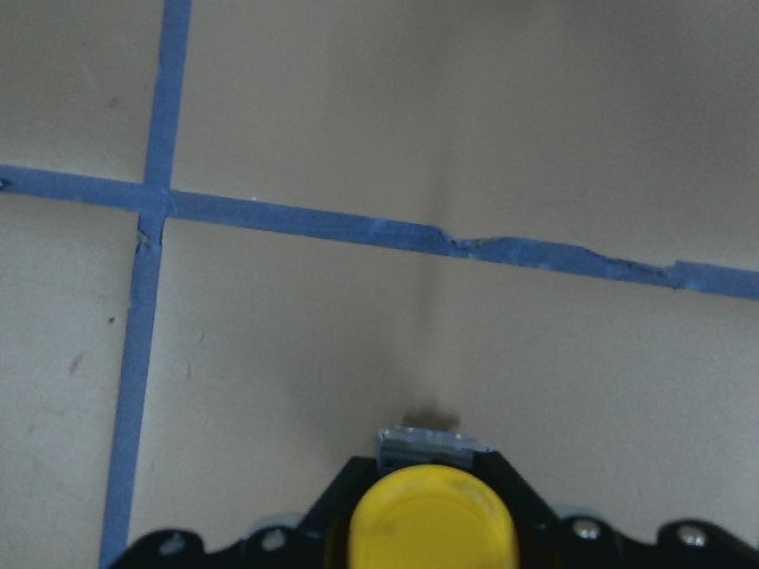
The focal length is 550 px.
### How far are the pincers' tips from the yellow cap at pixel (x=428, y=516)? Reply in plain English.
Looks like 42 millimetres.

